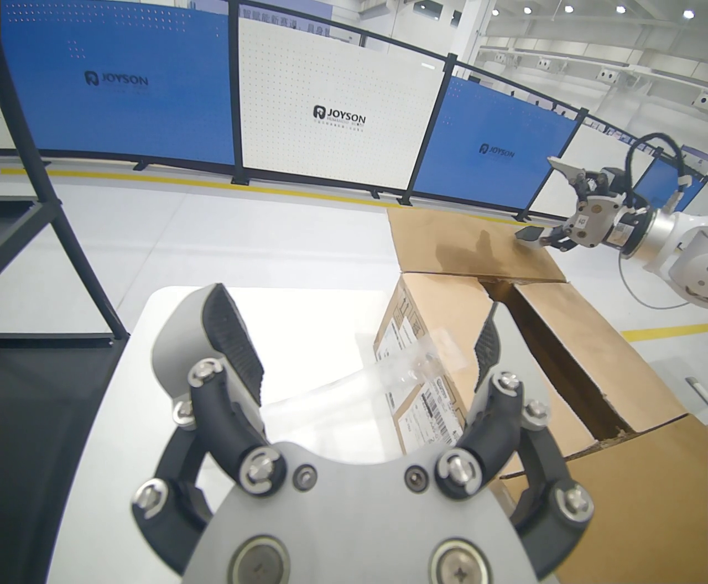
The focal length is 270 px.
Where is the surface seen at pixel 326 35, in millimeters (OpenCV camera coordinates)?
(-241, -1771, 1725)

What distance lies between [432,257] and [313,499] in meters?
0.348

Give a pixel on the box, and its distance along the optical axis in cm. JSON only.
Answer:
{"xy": [431, 310], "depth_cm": 30.7}

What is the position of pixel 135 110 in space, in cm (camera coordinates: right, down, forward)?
(-152.5, -122.8, 166.3)

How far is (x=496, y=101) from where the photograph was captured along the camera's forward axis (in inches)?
83.51

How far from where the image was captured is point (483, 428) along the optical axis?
0.068m

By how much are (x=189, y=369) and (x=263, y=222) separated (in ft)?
6.286

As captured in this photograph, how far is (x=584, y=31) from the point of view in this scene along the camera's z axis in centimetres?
374.1

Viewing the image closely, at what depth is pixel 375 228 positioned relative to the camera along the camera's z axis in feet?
6.979

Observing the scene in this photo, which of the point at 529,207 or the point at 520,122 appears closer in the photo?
the point at 520,122

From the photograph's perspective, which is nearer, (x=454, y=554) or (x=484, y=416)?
(x=454, y=554)

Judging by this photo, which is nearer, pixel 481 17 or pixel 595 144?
pixel 595 144

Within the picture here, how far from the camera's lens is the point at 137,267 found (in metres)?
1.265

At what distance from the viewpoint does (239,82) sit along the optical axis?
1.717 metres

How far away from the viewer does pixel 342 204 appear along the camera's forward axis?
2.296 m

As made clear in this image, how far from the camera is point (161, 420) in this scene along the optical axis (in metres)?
0.302

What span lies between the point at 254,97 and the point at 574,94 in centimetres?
549.3

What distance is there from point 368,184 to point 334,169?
356 mm
